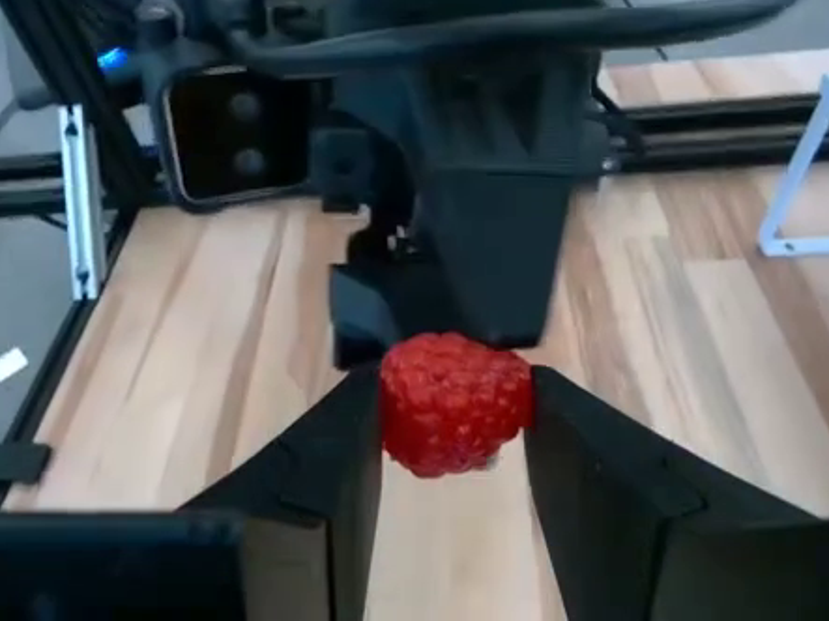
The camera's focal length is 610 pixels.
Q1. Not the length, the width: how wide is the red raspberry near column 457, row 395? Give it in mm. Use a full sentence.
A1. The red raspberry near column 457, row 395 is approximately 23 millimeters in width.

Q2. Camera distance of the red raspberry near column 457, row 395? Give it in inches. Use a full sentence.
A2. Relative to the camera, the red raspberry near column 457, row 395 sits at a depth of 4 inches.

